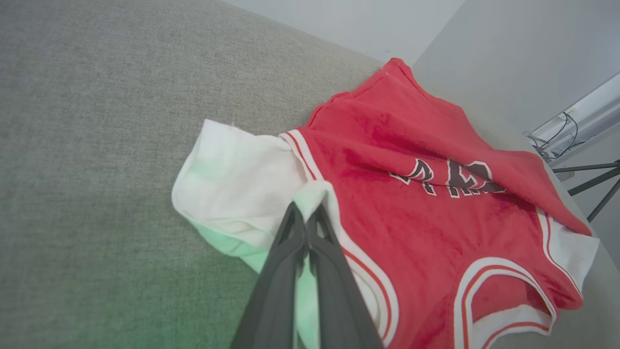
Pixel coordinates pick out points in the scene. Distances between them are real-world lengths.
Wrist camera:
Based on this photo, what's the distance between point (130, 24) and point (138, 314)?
roughly 20.0 cm
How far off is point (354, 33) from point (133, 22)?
roughly 47.5 cm
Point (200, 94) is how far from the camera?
roughly 15.9 cm
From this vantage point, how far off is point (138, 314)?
roughly 9.2 cm
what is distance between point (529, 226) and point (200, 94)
roughly 33.6 cm
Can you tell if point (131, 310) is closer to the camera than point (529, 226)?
yes
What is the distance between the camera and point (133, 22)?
roughly 17.8 cm
